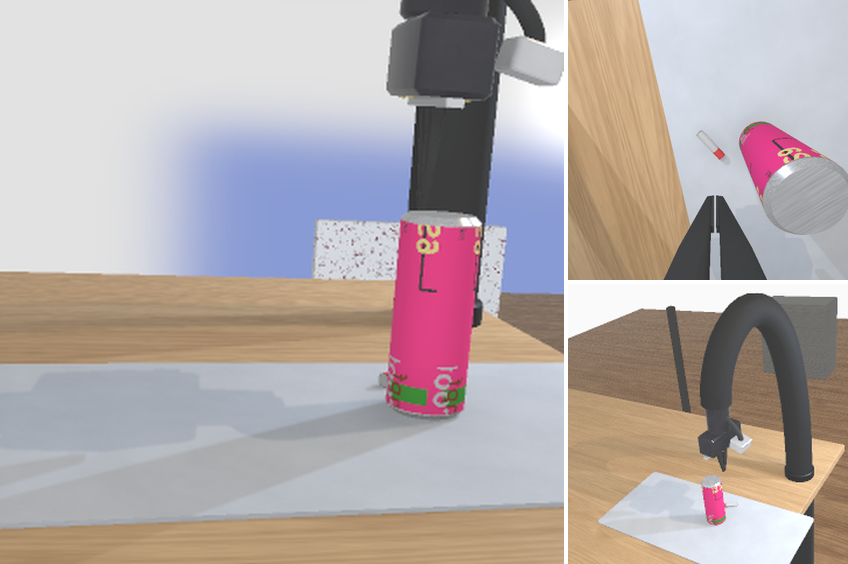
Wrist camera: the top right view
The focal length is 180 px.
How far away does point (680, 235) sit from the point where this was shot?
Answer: ~28.0cm.
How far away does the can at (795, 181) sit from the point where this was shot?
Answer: ~9.8cm.
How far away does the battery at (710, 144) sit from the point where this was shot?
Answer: ~22.4cm.
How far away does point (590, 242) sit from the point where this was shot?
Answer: ~29.2cm.
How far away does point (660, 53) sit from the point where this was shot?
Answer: ~20.9cm.
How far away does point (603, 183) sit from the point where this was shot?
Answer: ~26.2cm.
